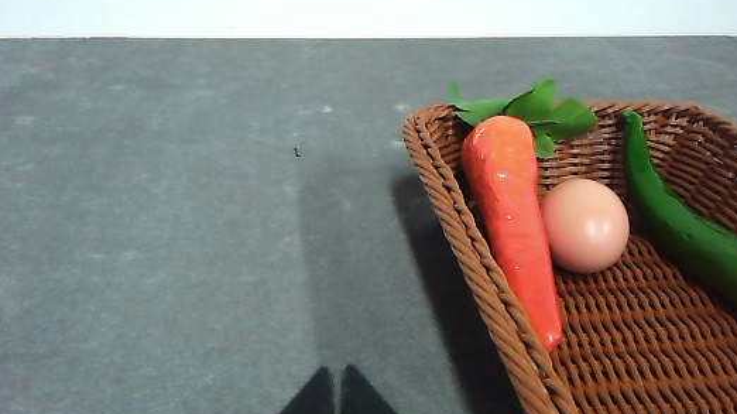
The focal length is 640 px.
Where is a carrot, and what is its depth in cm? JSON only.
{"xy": [499, 150], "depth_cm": 33.6}
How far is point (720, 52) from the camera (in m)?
0.708
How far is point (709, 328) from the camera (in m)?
0.301
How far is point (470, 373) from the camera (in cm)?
28.9
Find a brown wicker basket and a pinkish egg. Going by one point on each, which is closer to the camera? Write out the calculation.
Brown wicker basket: pixel (652, 409), depth ≈ 26.0 cm
Pinkish egg: pixel (586, 221), depth ≈ 31.6 cm
Depths: 26.0 < 31.6
Closer: brown wicker basket
